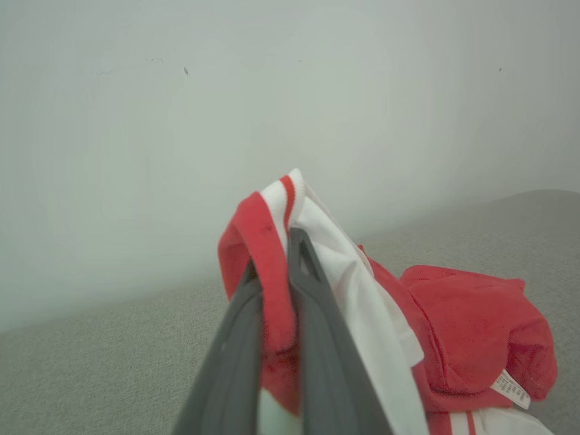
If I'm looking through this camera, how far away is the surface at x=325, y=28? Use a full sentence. From the lens, the surface at x=325, y=28 is about 44.6cm away.
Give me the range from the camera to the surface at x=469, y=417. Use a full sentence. The distance from the camera to the surface at x=469, y=417 is 19.1cm.
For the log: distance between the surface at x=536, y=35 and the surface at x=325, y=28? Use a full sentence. The distance separating the surface at x=536, y=35 and the surface at x=325, y=28 is roughly 43.4cm.
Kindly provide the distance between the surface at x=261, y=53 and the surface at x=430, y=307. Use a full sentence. A string stretched from the surface at x=261, y=53 to the surface at x=430, y=307 would measure 40.1cm.
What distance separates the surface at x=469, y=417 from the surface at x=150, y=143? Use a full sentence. The distance of the surface at x=469, y=417 from the surface at x=150, y=143 is about 47.8cm.
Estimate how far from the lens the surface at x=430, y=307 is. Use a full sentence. The estimated depth of the surface at x=430, y=307 from the camera is 24.1cm.
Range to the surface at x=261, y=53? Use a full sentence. Relative to the camera, the surface at x=261, y=53 sits at a depth of 43.3cm.
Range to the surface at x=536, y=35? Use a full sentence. Along the camera's viewing axis, the surface at x=536, y=35 is 55.8cm out.
